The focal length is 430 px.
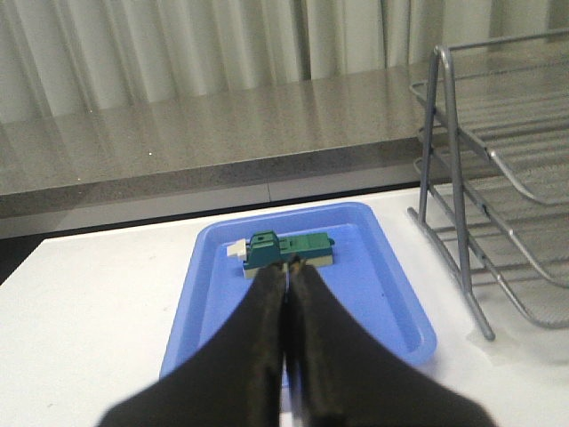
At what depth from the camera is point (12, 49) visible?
1.237 metres

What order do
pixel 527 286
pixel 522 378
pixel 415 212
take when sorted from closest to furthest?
pixel 522 378, pixel 527 286, pixel 415 212

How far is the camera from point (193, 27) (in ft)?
3.765

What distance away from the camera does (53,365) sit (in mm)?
497

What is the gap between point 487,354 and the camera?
1.377 ft

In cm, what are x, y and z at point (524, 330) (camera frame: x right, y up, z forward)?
(23.8, -13.6, 43.8)

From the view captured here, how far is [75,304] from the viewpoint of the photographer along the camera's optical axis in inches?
23.51

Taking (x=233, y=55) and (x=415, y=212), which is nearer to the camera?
(x=415, y=212)

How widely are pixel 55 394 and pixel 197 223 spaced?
0.344 metres

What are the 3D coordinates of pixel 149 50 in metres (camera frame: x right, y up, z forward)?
(-0.372, 0.394, 1.205)

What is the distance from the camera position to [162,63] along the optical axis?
123.2 centimetres

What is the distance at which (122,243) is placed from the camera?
73.1 centimetres

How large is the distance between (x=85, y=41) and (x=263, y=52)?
0.482 metres

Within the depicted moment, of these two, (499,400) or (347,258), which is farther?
(347,258)

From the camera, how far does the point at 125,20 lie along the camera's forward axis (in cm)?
116.9

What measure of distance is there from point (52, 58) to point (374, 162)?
99.8cm

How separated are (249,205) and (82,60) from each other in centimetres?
78.6

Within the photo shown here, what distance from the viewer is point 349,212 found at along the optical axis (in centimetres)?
66.0

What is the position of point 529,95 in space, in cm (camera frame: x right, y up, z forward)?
(33.2, 13.4, 59.9)

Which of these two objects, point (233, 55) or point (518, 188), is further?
point (233, 55)

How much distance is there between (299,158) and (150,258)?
28.4cm

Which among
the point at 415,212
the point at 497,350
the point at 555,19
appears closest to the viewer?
the point at 497,350

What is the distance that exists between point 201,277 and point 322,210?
208 millimetres
